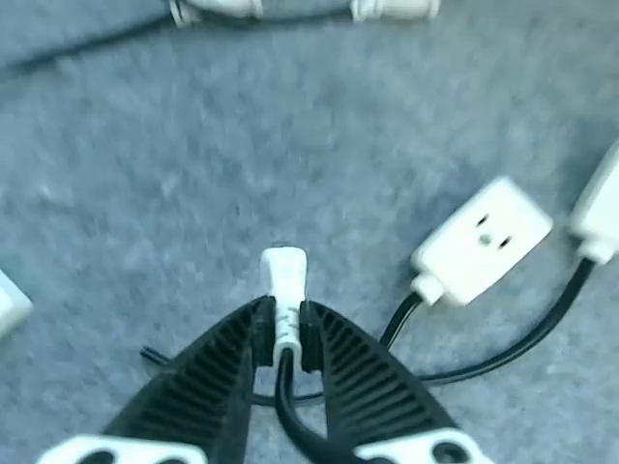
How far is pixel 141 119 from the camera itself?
0.212 m

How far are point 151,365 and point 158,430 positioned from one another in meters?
0.118

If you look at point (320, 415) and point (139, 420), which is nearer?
point (139, 420)

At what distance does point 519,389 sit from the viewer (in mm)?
193

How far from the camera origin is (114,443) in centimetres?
7.3

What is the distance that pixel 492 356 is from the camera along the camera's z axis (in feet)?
0.642

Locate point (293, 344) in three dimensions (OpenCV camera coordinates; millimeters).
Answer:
(-8, 31, 120)

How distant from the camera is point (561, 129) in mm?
224

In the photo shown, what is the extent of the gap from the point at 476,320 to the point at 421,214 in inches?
2.15

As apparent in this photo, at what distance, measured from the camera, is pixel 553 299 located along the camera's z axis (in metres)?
0.203

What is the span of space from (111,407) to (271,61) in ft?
0.579

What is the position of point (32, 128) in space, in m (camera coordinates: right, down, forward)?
(-0.138, -0.050, 0.209)

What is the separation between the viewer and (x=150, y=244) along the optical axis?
19.9 cm

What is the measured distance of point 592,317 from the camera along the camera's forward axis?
20.0cm

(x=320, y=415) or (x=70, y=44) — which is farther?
(x=70, y=44)

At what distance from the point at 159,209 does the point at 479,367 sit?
0.161m
